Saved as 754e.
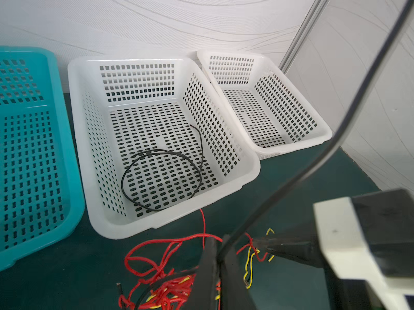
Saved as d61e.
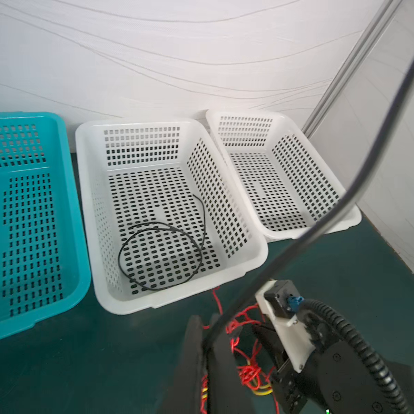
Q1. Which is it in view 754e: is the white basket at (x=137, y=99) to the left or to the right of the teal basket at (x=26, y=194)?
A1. right

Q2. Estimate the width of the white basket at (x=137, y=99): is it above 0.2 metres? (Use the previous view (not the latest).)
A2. Yep.

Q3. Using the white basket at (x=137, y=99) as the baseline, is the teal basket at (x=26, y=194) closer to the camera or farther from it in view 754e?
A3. closer

